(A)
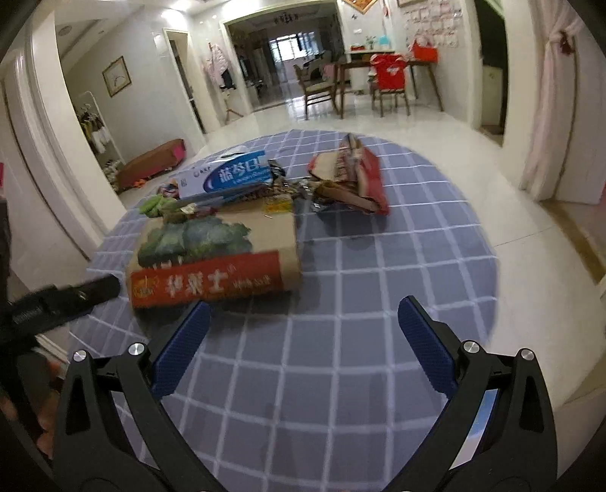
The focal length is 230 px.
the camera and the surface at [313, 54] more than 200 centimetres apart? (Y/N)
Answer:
Y.
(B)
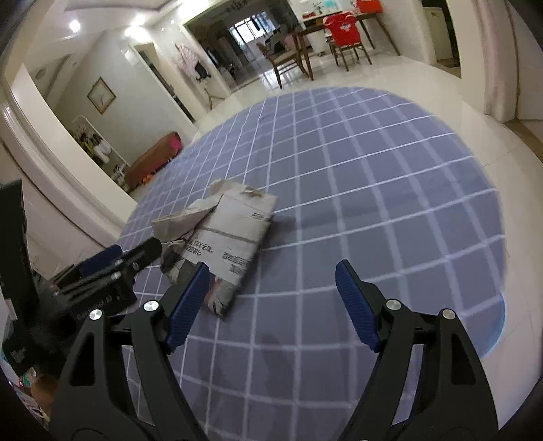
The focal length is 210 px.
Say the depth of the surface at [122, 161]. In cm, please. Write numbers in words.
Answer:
Two hundred seventy-seven centimetres.
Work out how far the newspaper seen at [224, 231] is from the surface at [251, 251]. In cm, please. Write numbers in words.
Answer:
Three centimetres.
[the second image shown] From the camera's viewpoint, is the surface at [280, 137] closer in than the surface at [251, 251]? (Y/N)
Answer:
N.
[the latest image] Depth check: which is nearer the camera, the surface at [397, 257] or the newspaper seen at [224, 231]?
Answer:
The surface at [397, 257].
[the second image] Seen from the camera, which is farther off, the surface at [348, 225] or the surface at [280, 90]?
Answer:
The surface at [280, 90].
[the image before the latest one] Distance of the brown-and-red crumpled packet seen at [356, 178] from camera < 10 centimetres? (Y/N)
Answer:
N.
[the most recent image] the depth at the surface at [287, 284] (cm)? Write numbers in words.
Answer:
Thirteen centimetres.
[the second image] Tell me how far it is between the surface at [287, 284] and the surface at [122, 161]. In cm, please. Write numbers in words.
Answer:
Three hundred seventy-four centimetres.
